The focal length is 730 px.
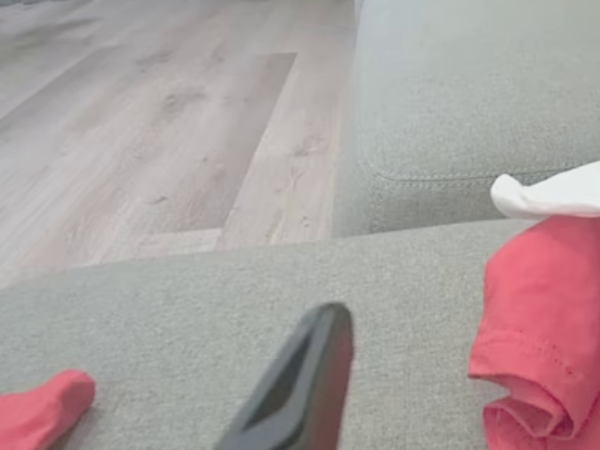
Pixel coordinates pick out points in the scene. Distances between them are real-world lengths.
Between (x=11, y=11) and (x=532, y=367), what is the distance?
3949 millimetres

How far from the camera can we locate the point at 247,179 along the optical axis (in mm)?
1546

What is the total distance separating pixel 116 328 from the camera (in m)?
0.41

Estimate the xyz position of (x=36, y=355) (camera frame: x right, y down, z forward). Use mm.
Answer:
(-126, 65, 399)

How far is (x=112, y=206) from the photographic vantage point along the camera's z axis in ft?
4.99

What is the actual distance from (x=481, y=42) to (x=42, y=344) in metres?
0.61

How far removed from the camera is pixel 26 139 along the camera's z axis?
197.3 centimetres

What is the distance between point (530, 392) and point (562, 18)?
794 millimetres

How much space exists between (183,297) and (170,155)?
1.35 m

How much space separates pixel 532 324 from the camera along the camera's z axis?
24.7cm

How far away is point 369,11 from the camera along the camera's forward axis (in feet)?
4.07

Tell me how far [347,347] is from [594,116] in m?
0.59

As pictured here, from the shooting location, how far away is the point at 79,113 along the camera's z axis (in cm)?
210.7

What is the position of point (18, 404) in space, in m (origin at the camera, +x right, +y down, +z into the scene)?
(-0.113, 0.075, 0.333)

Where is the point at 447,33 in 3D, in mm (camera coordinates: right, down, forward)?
(184, -241, 908)

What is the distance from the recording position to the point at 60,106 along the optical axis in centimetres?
220.9

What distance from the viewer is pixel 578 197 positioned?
0.26 m

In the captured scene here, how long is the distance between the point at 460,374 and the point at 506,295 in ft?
0.18
